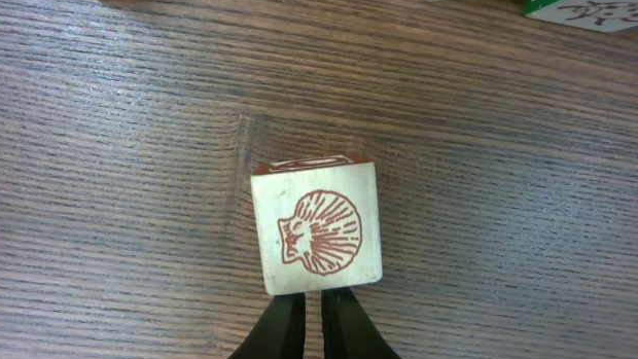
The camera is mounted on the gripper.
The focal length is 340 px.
Prompt: How far back from the lens is point 488,11, in metres?
Response: 0.106

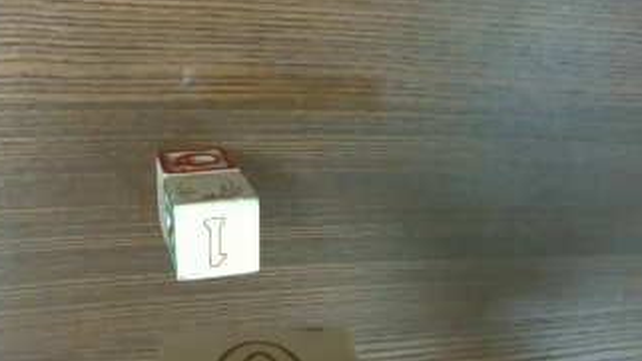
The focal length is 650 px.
Prompt: How far back from the lens is point 150,176, in metres?
Response: 0.270

